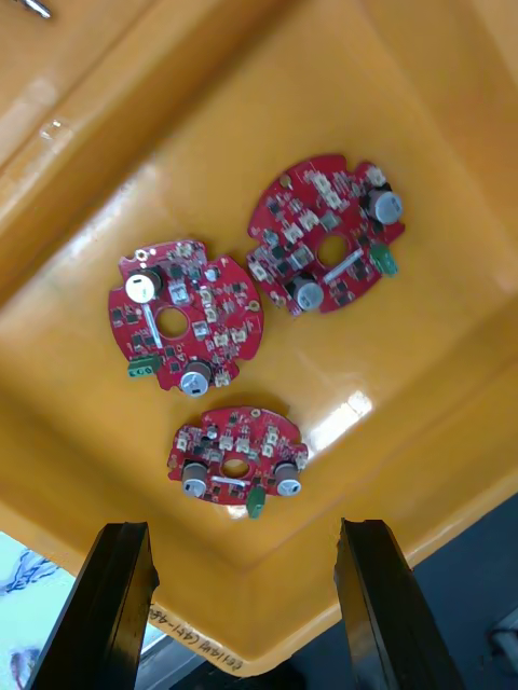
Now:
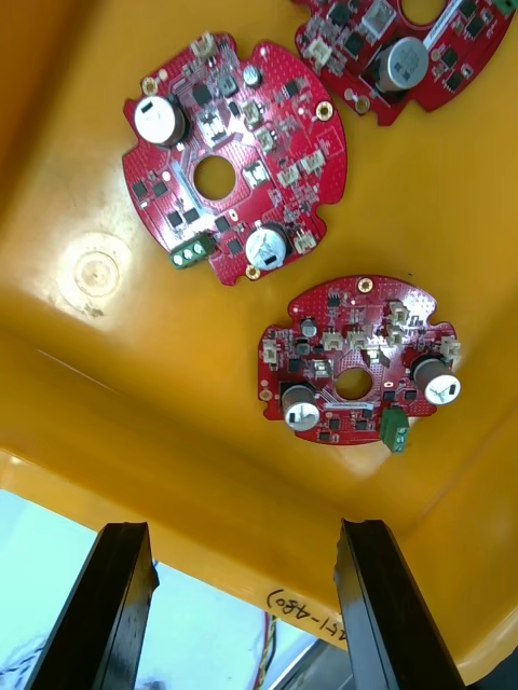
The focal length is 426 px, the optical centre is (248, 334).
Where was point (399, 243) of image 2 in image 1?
[286, 385]
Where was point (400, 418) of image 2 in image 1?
[260, 496]
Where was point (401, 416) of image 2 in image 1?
[261, 495]
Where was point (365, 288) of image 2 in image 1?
[255, 414]
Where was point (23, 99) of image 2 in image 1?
[48, 243]
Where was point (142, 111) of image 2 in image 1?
[133, 282]
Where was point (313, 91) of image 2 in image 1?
[249, 292]
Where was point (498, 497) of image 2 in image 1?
[310, 559]
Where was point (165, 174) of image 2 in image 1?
[138, 310]
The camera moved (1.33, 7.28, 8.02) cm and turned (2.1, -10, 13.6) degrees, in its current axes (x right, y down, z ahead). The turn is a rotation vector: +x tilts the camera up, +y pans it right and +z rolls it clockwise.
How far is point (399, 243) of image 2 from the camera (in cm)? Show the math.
Match in image 1: (286, 385)
Lens distortion: small
Without the rotation = (286, 385) rotated by (-2.1, 10, -13.6) degrees = (376, 383)
Disparity in y = 383 - 243 = 140 px
Pixels from centre = 383 - 334 = 49 px
Depth = (focal length * move down - pixels from centre * move ahead) / disparity = (426 * 7.28 - 49 * 8.02) / 140 = (3101.28 - 392.98) / 140 = 2708.3 / 140 = 19.3 cm
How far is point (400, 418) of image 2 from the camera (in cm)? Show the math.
Match in image 1: (260, 496)
Lens distortion: small
Without the rotation = (260, 496) rotated by (-2.1, 10, -13.6) degrees = (377, 502)
Disparity in y = 502 - 418 = 84 px
Pixels from centre = 502 - 334 = 168 px
Depth = (focal length * move down - pixels from centre * move ahead) / disparity = (426 * 7.28 - 168 * 8.02) / 84 = (3101.28 - 1347.36) / 84 = 1753.92 / 84 = 20.9 cm
